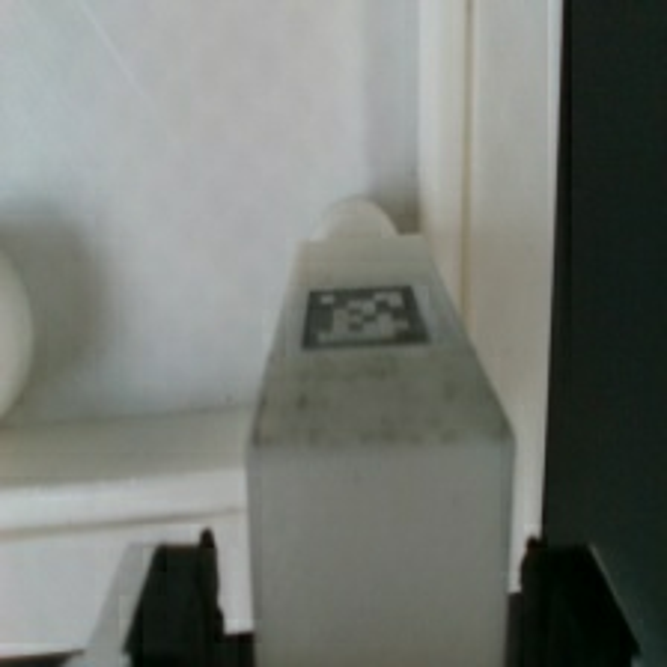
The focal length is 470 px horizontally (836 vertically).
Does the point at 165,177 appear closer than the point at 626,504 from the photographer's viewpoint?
Yes

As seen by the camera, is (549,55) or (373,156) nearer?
(549,55)

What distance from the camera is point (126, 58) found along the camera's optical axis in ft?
0.432

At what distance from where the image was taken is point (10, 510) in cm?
12.4

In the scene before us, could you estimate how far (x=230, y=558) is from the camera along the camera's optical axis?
0.125m

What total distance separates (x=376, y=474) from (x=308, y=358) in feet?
0.049

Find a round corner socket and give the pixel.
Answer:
(364, 224)

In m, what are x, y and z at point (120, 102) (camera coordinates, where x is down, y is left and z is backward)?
(-0.036, 0.061, -0.133)

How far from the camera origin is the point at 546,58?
10.9 cm

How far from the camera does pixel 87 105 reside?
0.437ft

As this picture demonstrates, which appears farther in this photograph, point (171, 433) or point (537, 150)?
point (171, 433)

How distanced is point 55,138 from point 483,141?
118mm

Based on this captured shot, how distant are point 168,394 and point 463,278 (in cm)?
9.1

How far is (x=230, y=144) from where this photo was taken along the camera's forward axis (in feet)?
0.445

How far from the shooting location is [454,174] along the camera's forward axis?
114 mm

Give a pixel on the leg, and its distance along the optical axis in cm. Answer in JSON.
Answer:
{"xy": [373, 418], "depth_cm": 5.8}

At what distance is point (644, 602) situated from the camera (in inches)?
6.40

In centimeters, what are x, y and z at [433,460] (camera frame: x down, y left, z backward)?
(0.9, -1.1, -5.5)

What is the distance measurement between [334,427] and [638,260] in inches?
5.05
